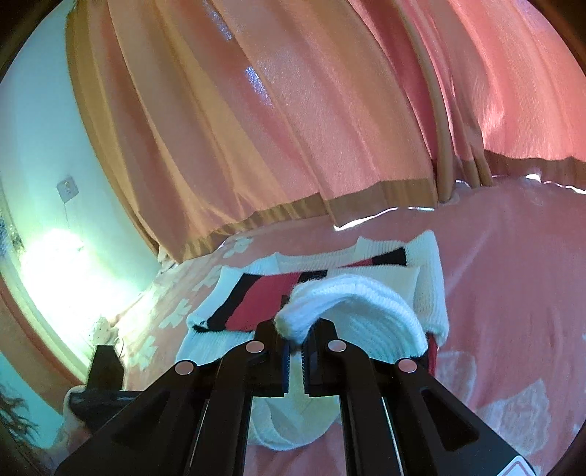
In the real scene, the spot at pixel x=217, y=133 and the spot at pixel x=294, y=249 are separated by 0.37 metres, point to point.
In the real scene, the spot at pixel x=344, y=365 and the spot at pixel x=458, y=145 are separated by 0.52 metres, point to point.
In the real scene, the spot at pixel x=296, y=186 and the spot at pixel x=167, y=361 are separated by 0.51 metres, point to point.
